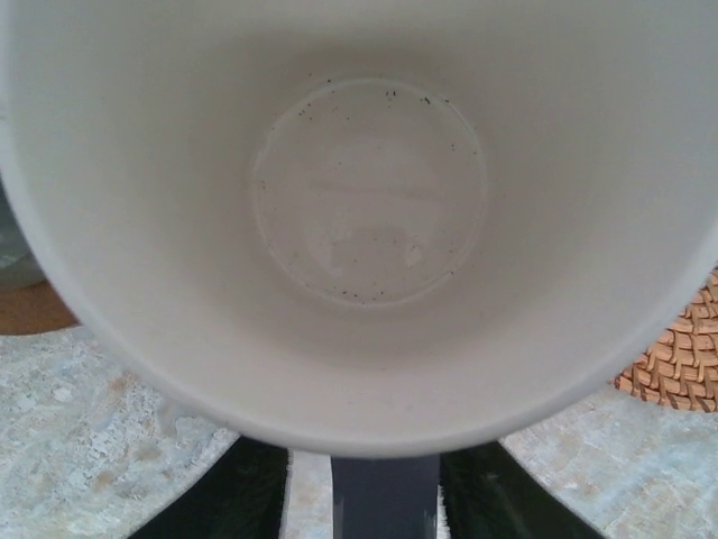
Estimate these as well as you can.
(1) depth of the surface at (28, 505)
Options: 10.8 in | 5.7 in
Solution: 5.7 in
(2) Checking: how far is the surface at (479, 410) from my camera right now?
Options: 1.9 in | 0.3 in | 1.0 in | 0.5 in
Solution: 1.9 in
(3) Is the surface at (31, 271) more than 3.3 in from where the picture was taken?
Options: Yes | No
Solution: Yes
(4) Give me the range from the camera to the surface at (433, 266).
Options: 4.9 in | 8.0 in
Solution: 4.9 in
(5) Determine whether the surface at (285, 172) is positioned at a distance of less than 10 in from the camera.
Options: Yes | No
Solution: Yes
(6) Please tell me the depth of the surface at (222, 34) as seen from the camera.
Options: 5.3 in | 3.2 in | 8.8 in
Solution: 3.2 in
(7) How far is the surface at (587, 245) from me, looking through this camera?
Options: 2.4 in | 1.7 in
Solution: 2.4 in
